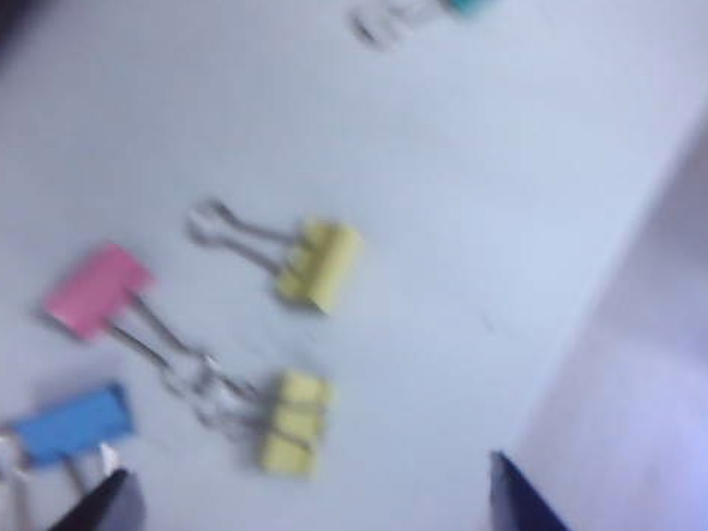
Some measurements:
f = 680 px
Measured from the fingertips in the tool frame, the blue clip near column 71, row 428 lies 7.2 centimetres to the left, 5.9 centimetres down and 6.4 centimetres forward.
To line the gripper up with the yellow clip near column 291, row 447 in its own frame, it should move 1.5 centimetres to the left and 6.7 centimetres down.
